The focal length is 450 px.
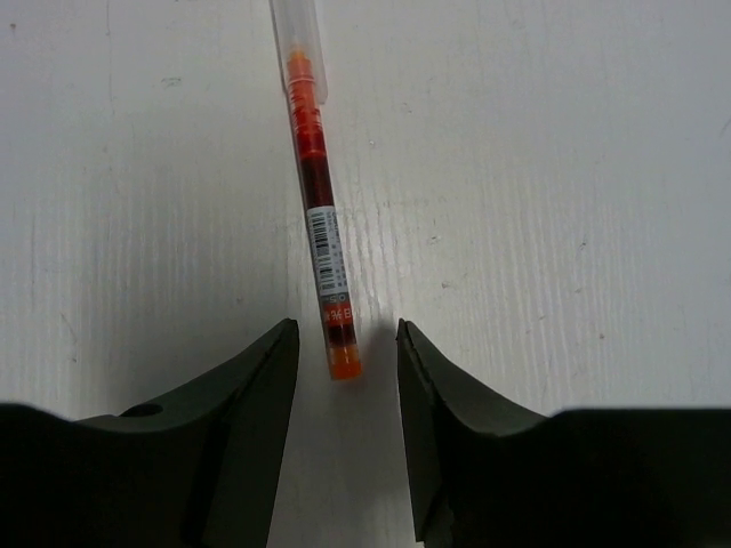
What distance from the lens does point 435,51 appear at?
17.1 cm

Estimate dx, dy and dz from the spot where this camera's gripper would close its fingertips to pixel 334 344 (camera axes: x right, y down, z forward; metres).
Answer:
(-0.004, 0.005, 0.002)

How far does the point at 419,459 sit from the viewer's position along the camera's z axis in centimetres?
9.4

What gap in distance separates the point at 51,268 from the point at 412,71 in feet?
0.470

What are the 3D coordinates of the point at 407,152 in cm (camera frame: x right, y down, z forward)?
(1.5, -4.8, 16.6)

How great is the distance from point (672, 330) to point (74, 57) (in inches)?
9.59

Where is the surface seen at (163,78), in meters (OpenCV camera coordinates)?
(-0.070, -0.070, 0.153)

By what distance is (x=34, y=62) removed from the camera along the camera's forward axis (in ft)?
0.478

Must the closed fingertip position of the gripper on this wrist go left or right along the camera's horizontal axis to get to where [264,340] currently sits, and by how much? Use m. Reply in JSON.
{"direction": "left", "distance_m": 0.022}

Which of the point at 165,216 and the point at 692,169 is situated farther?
the point at 692,169

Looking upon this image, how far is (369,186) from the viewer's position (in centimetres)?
16.2

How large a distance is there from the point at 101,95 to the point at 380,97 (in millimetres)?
96

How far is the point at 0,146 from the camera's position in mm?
142

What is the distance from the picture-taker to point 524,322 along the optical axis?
0.169m

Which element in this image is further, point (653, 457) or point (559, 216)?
point (559, 216)

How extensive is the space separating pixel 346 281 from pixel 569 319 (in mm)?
88

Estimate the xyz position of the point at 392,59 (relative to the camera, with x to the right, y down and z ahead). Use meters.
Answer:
(0.010, -0.083, 0.168)

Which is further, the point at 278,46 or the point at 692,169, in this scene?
the point at 692,169

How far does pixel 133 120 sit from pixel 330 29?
78 mm

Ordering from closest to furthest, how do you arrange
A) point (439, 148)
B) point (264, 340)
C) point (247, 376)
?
point (247, 376), point (264, 340), point (439, 148)

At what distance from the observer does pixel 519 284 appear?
0.557 ft

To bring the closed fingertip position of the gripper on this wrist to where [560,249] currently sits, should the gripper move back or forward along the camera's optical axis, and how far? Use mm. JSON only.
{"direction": "forward", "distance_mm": 25}

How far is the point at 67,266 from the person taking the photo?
14.3cm

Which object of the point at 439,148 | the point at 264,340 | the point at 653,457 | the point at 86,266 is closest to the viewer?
the point at 653,457

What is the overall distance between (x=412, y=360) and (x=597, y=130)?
5.37 inches

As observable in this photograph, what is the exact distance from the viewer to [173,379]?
0.146 metres

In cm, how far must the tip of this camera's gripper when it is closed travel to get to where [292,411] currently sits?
3.4
